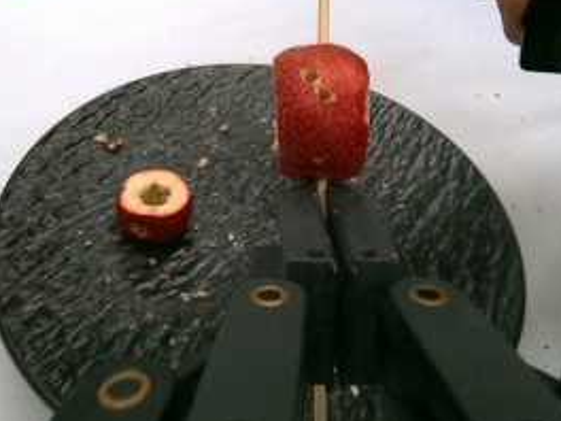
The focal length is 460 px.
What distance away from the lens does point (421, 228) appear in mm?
204

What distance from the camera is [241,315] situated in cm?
6.8

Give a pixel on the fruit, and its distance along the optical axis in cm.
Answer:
(319, 109), 7.9 cm

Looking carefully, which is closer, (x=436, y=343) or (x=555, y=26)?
(x=436, y=343)

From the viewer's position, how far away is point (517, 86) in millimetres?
326

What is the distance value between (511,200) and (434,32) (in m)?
0.187

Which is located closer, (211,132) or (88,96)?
(211,132)

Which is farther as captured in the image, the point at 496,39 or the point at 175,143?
the point at 496,39

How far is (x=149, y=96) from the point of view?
23.4 cm

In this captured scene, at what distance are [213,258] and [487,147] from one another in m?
0.183

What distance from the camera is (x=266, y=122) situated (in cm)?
24.3

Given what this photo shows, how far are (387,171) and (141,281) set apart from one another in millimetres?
127

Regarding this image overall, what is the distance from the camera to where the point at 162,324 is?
16.0 cm

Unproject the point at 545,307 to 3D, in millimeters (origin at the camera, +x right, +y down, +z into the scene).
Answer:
(114, 41, 200)

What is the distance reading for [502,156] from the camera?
0.882ft

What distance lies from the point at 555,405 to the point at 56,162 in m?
0.195

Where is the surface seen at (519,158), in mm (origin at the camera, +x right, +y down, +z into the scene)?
(140, -31, 270)

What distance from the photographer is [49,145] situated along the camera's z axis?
0.198m
